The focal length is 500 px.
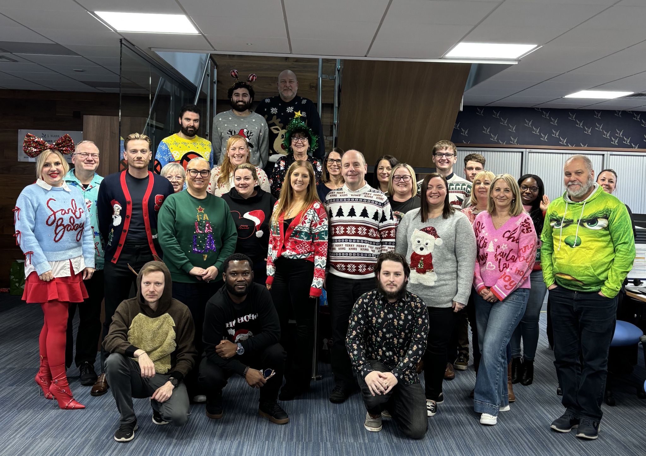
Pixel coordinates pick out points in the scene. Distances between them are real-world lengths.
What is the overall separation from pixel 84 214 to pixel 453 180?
8.95ft

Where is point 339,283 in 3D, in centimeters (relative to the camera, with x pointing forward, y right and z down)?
(321, 10, 36)

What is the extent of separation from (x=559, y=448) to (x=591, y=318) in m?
0.74

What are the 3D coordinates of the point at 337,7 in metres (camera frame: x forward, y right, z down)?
(3.58, 0.10, -1.58)

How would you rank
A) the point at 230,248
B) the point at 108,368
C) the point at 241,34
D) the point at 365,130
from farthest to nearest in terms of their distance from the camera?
the point at 365,130 > the point at 241,34 > the point at 230,248 > the point at 108,368

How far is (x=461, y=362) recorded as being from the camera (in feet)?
13.4

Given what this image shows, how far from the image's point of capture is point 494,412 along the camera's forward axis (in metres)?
3.04

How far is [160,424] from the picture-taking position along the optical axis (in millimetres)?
2941

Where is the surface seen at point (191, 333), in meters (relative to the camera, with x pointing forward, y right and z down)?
(3.02, -0.80, 0.64)

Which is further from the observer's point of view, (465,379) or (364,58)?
(364,58)

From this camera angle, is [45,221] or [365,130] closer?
[45,221]

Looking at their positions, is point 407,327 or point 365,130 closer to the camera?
point 407,327

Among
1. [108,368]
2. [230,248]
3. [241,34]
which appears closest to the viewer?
[108,368]

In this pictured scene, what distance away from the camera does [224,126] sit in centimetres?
454

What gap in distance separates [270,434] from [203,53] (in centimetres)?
373

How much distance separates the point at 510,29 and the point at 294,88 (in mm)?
1996

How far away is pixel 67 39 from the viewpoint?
4.74 meters

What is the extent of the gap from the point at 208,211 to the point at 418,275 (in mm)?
1403

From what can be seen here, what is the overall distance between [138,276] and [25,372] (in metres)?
1.66

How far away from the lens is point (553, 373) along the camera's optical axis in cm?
402

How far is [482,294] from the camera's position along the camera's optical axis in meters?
3.01

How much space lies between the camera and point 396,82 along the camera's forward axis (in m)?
5.69

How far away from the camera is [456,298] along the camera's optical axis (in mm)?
3000
